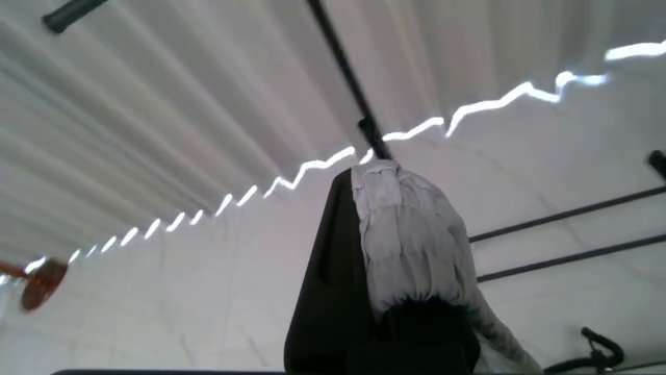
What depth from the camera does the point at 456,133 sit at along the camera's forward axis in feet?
4.791

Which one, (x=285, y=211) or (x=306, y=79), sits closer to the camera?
(x=306, y=79)

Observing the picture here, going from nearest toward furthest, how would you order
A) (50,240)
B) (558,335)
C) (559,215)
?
1. (558,335)
2. (559,215)
3. (50,240)

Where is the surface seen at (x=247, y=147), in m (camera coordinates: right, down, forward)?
(-0.394, -0.200, 1.565)

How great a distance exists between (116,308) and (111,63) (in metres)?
1.295

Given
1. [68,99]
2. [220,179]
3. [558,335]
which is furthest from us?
[220,179]

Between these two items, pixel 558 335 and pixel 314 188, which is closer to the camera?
pixel 558 335

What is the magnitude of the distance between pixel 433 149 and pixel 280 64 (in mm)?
730

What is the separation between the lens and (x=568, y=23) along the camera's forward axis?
116.2 cm

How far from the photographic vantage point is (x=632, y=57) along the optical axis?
1.284 m

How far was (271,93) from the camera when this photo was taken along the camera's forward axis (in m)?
1.359

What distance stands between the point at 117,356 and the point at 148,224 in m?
0.711

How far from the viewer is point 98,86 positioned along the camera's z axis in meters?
1.262

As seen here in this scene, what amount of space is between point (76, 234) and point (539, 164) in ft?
8.065

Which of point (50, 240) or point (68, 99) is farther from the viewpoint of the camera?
point (50, 240)

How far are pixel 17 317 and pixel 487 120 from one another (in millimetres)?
3002

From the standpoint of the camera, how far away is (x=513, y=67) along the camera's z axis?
4.334 feet

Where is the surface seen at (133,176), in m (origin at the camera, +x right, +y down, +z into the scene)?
(-0.977, -0.069, 1.649)

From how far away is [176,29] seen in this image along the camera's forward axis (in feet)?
3.716

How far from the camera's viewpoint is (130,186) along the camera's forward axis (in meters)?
1.710

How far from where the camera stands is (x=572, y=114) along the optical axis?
127.8cm

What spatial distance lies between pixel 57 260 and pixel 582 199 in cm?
288.4

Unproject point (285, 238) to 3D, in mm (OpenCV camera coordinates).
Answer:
(-215, 220, 1563)
